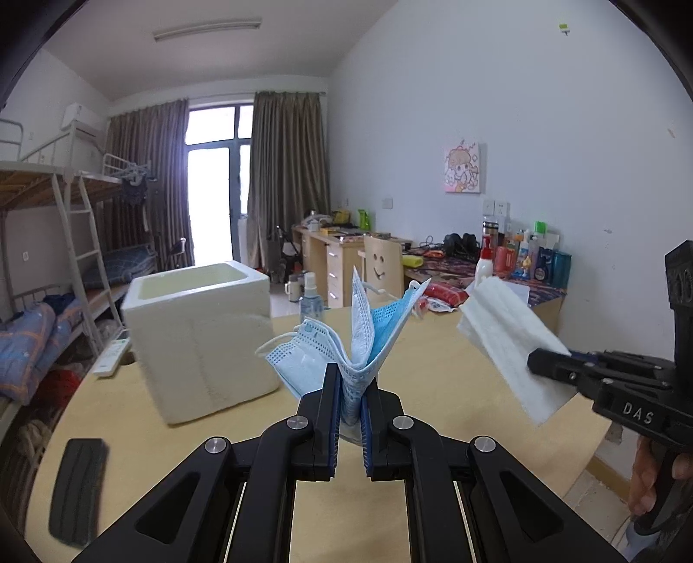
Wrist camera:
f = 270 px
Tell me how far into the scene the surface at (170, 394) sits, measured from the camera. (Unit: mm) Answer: 245mm
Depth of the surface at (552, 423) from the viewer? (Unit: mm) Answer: 250mm
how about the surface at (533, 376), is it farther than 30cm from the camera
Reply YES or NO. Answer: NO
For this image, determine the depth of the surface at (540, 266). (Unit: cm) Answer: 91.5cm
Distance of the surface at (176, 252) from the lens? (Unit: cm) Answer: 229.1cm
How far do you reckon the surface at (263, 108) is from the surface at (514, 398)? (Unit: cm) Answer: 402.3cm
